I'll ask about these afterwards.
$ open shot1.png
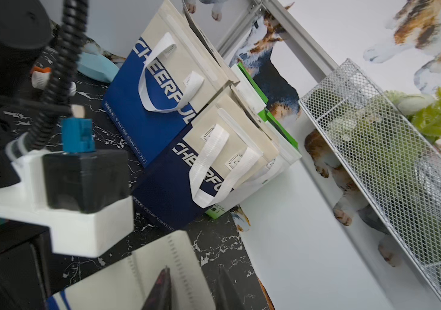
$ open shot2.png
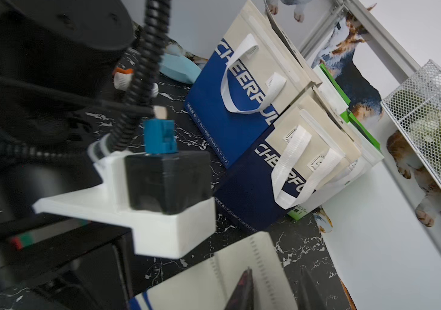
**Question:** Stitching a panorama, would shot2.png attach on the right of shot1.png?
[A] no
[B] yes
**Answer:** A

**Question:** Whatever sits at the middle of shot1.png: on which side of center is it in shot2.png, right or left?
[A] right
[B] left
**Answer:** A

